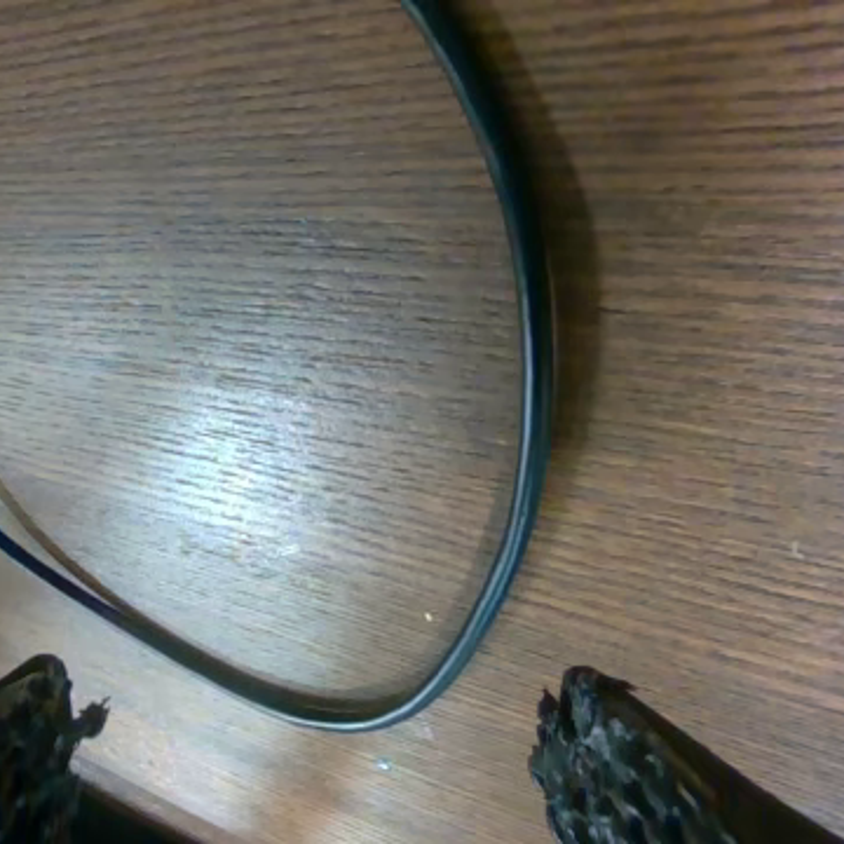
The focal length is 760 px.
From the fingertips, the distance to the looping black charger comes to 91mm.
